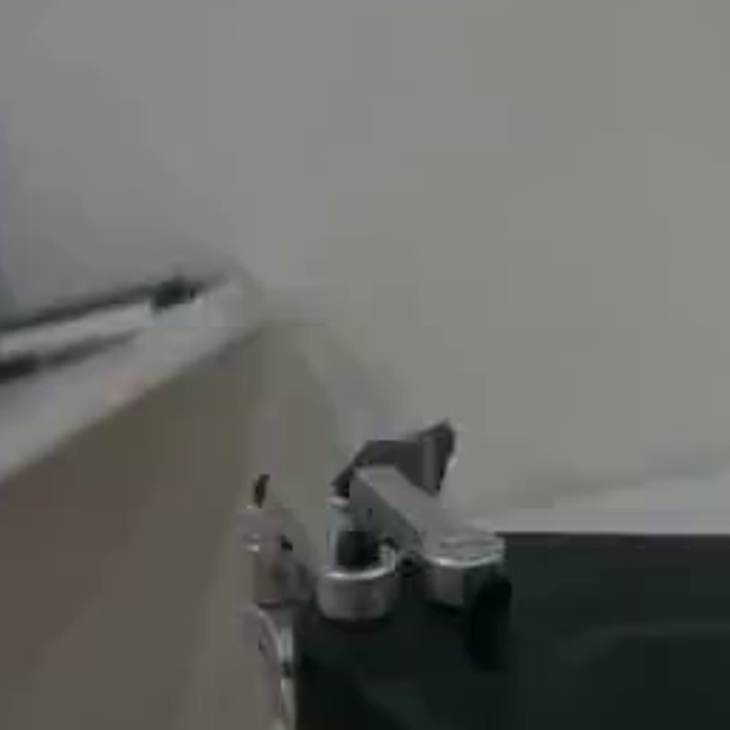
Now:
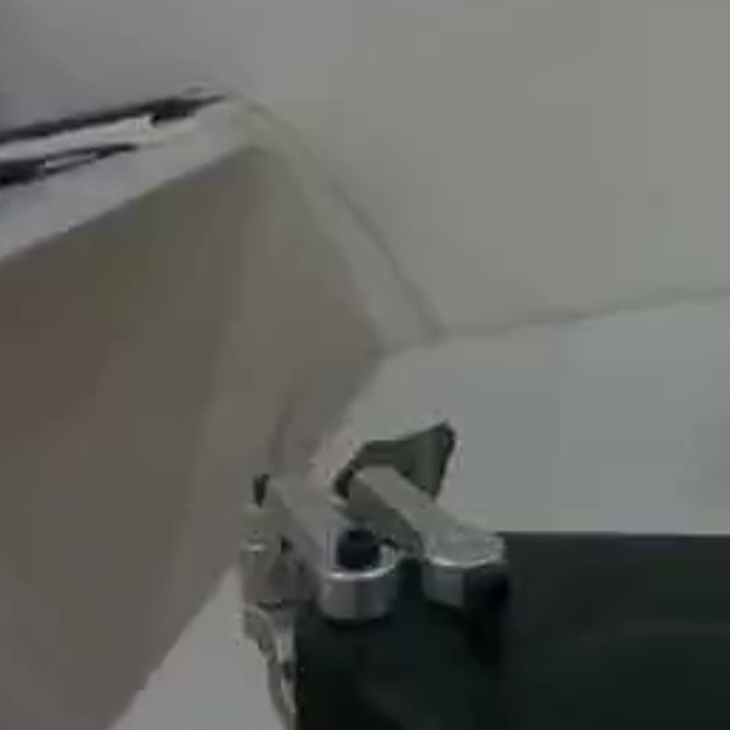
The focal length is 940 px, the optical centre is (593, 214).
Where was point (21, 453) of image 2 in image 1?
[17, 653]
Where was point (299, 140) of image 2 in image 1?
[304, 314]
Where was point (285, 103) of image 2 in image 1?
[289, 278]
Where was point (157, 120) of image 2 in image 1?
[160, 306]
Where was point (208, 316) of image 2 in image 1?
[213, 501]
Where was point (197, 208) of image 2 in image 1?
[200, 389]
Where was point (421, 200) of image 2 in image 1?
[430, 370]
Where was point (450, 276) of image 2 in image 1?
[462, 448]
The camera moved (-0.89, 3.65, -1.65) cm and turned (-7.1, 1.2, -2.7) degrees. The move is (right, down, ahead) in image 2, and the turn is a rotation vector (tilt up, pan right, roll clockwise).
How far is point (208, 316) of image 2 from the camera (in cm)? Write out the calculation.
Same point in image 1: (213, 501)
Lens distortion: small
Without the rotation = (213, 501) rotated by (7.1, -1.2, 2.7) degrees = (191, 362)
Parallax in y = 362 - 316 = 46 px
Pixels from centre = 362 - 214 = 148 px
Depth = (focal length × move down - pixels from centre × move ahead) / parallax = (940 × 3.65 - 148 × (-1.65)) / 46 = (3431 - (-244.2)) / 46 = 3675.2 / 46 = 79.9 cm
